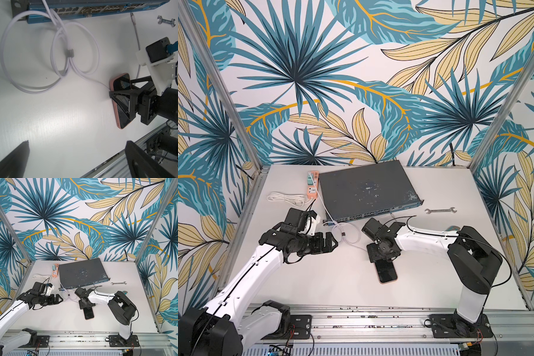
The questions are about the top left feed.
how far is the phone at (122, 83) off the gripper centerline, left or right? (in cm) Leave out the unit. Positive means left.
Answer: -12.8
Along the approach direction, how far must the gripper still advance to reach the phone at (122, 83)? (in cm) Leave out the unit.
Answer: 19.6
